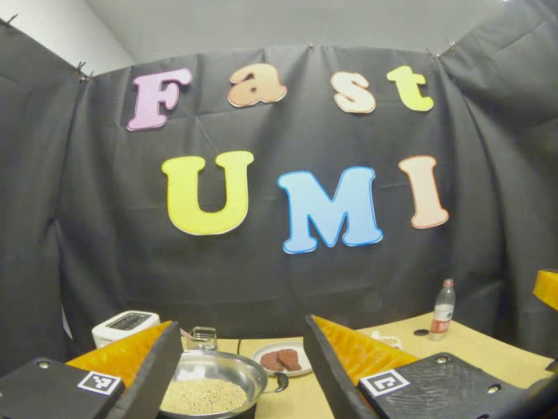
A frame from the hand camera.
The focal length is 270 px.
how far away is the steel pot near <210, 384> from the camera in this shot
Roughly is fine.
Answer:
around 49 cm
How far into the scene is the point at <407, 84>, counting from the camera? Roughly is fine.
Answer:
around 104 cm
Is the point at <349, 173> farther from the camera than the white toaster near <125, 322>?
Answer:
yes
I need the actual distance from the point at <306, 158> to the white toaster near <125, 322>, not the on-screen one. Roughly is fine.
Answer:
around 89 cm
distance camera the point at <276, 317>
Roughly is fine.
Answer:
around 90 cm
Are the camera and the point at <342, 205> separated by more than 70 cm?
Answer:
yes
